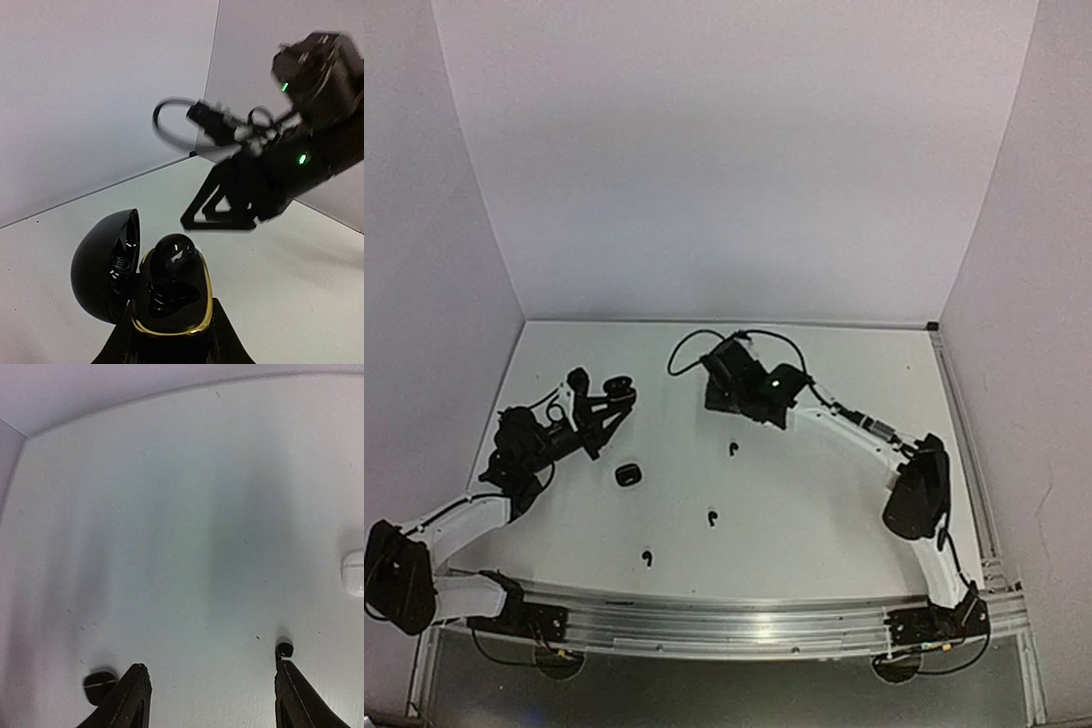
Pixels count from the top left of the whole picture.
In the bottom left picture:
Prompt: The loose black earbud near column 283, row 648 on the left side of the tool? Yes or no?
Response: No.

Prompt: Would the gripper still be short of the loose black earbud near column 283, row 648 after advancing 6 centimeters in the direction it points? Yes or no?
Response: Yes.

